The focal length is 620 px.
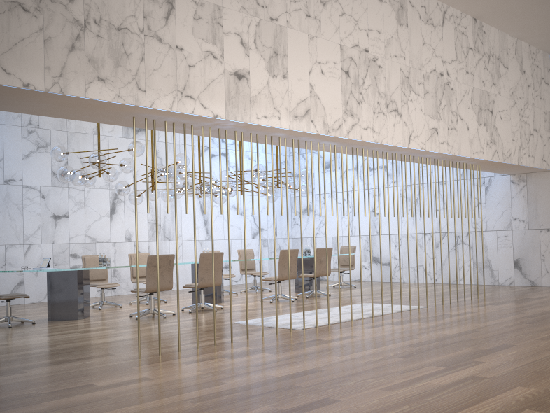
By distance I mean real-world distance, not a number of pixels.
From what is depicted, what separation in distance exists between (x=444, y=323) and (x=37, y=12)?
234 inches

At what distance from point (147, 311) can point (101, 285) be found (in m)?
2.06

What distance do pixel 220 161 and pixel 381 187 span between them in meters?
9.88

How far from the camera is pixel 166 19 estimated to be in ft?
21.1

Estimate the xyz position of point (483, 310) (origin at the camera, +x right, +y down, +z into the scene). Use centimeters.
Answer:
(318, 158, 930)

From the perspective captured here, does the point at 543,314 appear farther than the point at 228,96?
Yes

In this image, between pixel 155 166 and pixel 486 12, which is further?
pixel 486 12

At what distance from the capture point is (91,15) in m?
5.86

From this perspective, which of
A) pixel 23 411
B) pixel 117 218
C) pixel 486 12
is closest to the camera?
pixel 23 411

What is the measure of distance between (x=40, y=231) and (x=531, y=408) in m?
11.7

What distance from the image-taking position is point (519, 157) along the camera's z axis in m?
11.9

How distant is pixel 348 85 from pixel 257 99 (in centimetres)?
171

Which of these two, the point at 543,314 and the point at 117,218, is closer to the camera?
the point at 543,314

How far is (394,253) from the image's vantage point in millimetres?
16045

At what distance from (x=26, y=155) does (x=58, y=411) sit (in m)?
10.2

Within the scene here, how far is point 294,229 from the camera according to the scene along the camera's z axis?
737 inches

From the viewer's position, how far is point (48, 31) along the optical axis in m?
5.57

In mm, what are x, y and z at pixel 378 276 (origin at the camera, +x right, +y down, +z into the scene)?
(2772, 1875, 16396)

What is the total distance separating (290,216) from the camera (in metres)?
18.8

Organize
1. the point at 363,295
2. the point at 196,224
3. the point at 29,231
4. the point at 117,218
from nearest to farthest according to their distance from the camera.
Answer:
the point at 363,295
the point at 29,231
the point at 117,218
the point at 196,224

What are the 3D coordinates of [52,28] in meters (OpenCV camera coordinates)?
(-1.95, -1.56, 5.60)

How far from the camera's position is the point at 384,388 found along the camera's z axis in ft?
15.1

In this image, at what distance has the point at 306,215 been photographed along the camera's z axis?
1838cm
